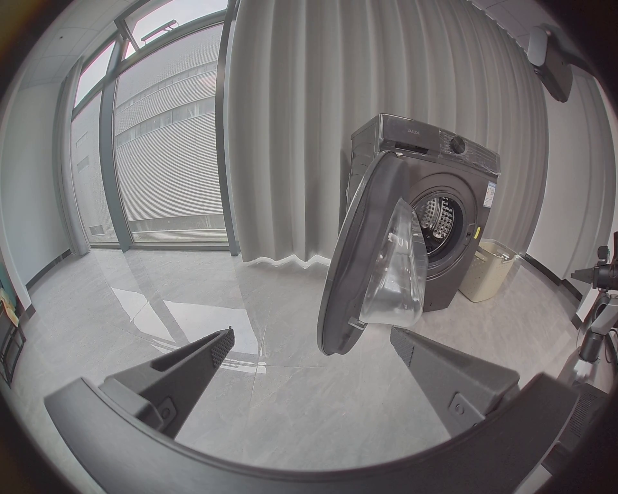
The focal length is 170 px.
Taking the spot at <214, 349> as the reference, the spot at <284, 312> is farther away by 28.3 in.
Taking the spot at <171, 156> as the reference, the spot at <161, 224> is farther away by 11.5 in.
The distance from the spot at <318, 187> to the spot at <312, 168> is 5.1 in.
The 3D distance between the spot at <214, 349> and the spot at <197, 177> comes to 54.5 in.
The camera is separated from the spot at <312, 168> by 36.6 in.
